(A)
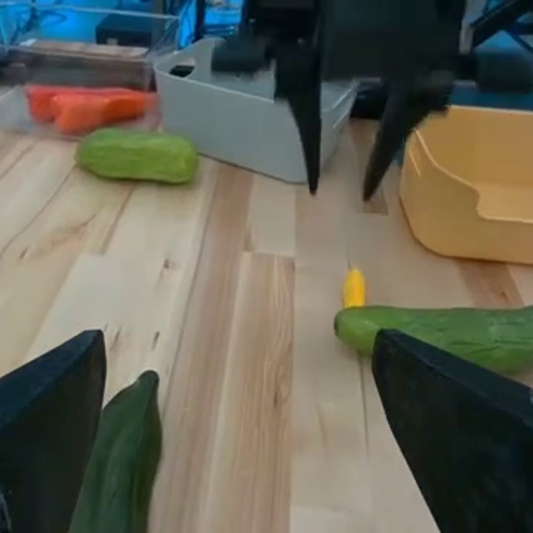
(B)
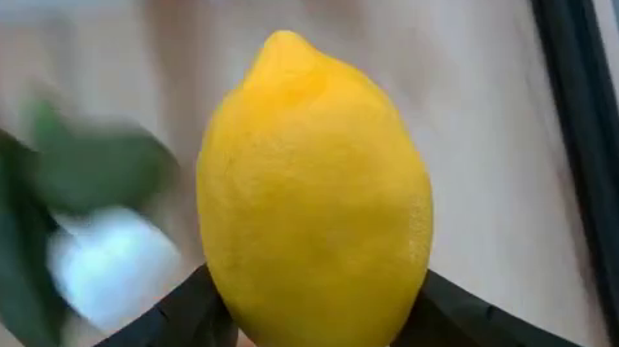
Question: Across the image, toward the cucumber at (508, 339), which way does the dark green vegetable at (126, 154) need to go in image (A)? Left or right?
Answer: right

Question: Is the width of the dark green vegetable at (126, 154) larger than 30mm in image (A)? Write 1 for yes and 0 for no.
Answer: 1

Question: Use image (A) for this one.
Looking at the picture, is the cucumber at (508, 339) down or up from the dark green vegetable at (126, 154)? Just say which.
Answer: down

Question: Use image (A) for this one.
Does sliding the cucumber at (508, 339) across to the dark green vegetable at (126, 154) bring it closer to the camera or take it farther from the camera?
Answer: farther

